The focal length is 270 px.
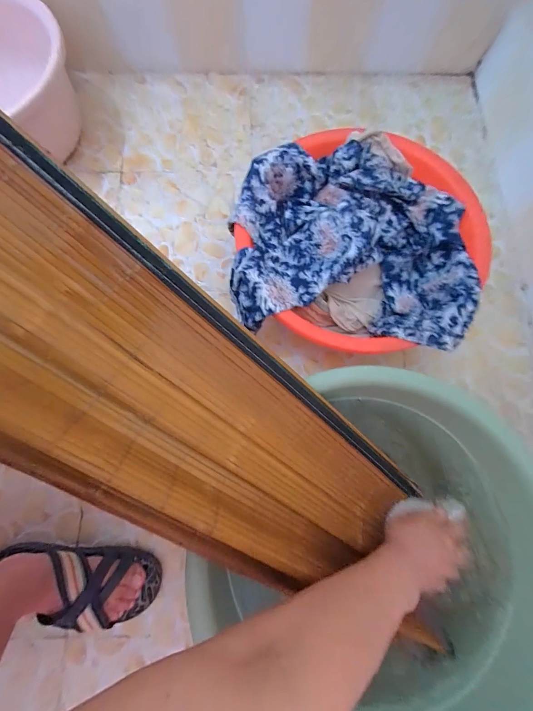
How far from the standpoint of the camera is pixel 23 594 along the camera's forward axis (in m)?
0.37

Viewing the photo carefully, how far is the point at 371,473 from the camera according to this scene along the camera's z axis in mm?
376

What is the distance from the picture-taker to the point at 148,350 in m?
0.26

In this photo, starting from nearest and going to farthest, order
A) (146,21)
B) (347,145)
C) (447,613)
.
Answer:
(447,613) < (347,145) < (146,21)

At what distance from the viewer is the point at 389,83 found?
0.66 meters

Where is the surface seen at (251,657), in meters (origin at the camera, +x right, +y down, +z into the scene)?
(-0.010, 0.207, 0.189)

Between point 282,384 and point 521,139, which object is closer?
point 282,384

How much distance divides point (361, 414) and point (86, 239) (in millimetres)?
389

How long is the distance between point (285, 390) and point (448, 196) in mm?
440

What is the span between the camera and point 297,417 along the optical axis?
328mm

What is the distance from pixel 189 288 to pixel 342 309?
31.7 centimetres

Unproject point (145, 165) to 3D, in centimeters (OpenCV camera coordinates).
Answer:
(-26.8, -42.0, 60.5)

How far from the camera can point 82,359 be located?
0.755 feet

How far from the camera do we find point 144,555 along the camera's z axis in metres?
0.46

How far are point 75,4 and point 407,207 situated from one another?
960mm

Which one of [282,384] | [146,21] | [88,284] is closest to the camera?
[88,284]

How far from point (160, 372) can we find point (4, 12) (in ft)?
2.57

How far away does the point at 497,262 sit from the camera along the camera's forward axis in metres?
0.58

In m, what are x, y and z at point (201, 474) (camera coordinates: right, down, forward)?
(-0.067, 0.122, 0.282)

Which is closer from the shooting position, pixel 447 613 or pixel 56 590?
pixel 447 613

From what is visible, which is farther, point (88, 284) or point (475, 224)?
point (475, 224)

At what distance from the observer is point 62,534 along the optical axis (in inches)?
18.30

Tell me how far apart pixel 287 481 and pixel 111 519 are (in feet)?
1.18
